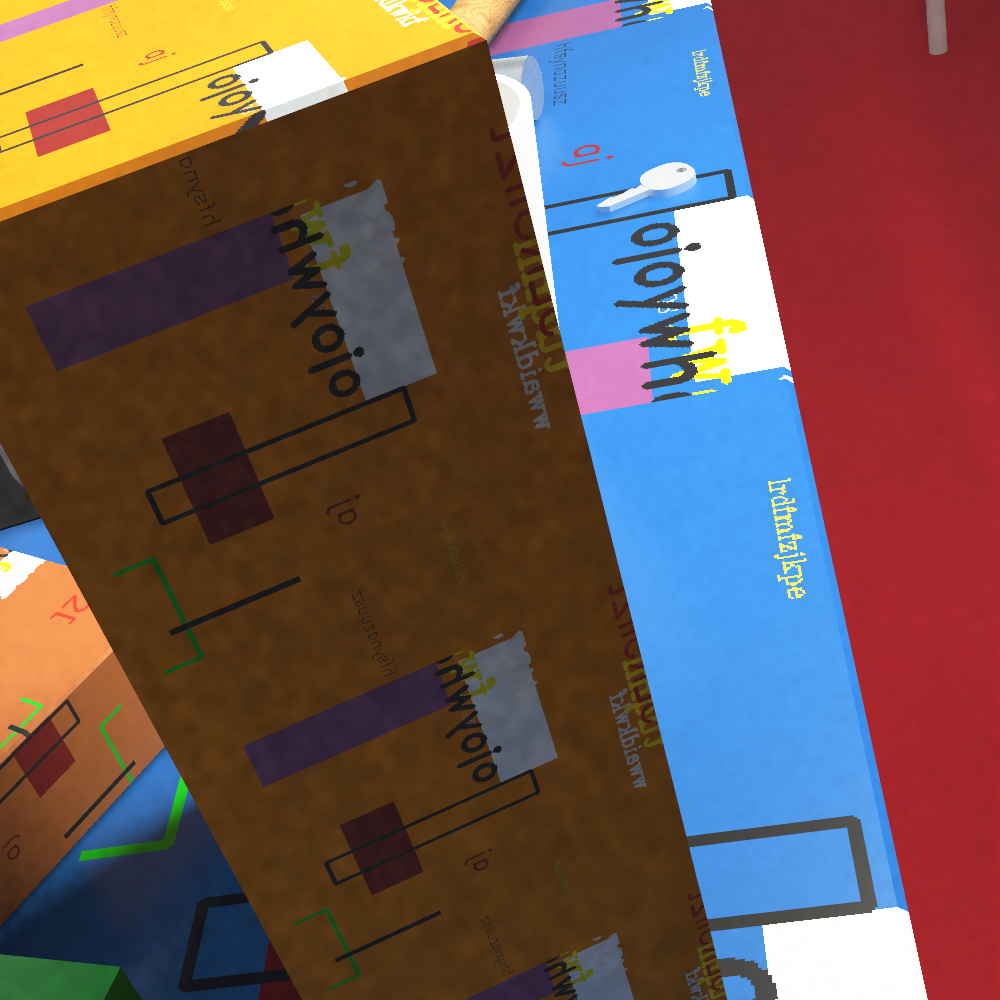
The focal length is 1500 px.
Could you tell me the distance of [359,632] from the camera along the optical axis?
0.167 meters

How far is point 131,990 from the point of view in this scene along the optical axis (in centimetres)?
28.0

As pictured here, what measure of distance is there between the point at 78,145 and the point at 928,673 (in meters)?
1.313

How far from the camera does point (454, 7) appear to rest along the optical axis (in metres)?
0.702

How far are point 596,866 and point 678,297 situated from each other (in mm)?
327

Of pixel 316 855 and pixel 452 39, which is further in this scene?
pixel 316 855

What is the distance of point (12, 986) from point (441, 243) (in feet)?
0.644

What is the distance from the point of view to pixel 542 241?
42.0 centimetres

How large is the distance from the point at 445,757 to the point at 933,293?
177.2cm

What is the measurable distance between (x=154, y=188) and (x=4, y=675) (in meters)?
0.261

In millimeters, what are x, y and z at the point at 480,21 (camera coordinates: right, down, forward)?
(-9, -222, 696)

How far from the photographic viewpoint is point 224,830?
0.175 m

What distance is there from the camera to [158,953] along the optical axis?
0.336 meters

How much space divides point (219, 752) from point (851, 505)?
57.44 inches

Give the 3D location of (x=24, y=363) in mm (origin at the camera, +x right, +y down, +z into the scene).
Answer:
(-43, -12, 137)

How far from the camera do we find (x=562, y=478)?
0.165 meters

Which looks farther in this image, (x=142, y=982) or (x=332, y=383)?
(x=142, y=982)

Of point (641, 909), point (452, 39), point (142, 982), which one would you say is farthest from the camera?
point (142, 982)

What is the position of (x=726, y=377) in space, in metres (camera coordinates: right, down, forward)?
(0.069, -0.037, 0.459)

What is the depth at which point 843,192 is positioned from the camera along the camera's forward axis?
209.4cm

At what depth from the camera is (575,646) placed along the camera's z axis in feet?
0.586

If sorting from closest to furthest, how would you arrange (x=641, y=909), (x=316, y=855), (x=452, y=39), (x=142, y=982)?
(x=452, y=39) → (x=316, y=855) → (x=641, y=909) → (x=142, y=982)
